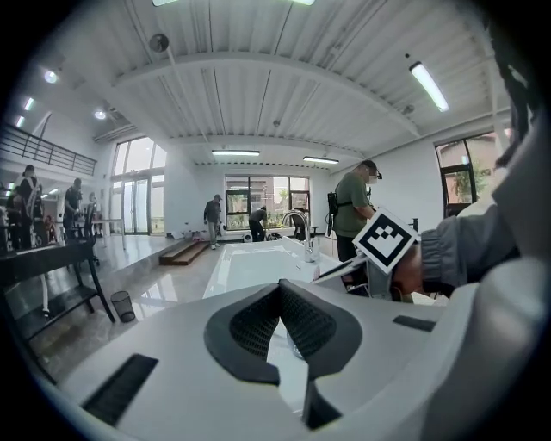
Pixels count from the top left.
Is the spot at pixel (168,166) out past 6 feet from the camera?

yes

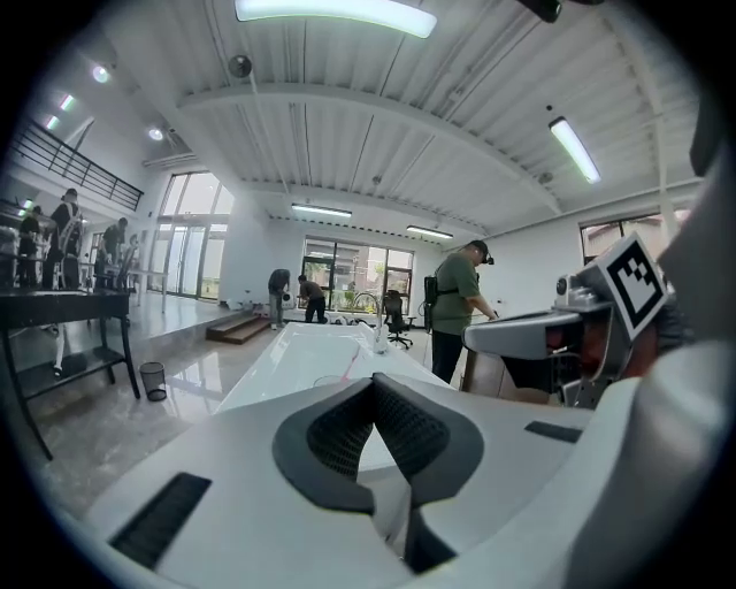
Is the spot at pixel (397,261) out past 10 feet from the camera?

yes

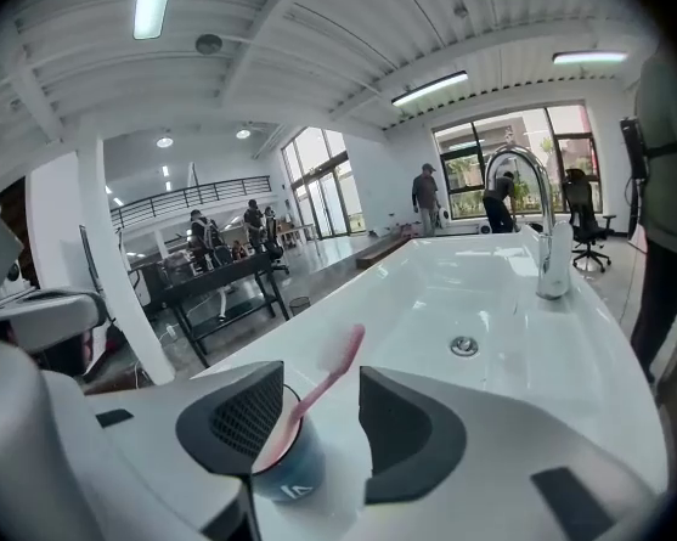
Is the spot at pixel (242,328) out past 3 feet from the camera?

yes

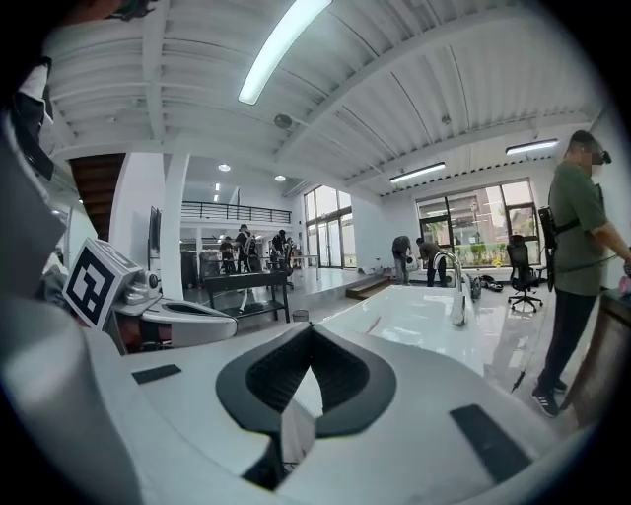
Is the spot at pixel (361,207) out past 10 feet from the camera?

yes

